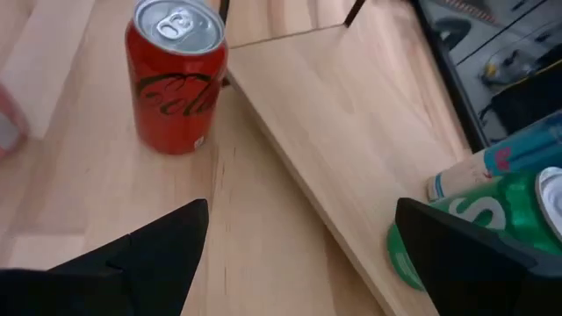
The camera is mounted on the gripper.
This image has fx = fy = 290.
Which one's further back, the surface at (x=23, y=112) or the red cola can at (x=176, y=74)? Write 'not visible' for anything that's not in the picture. The surface at (x=23, y=112)
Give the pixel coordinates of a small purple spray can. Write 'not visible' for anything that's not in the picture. not visible
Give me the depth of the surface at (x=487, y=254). Approx. 0.065 m
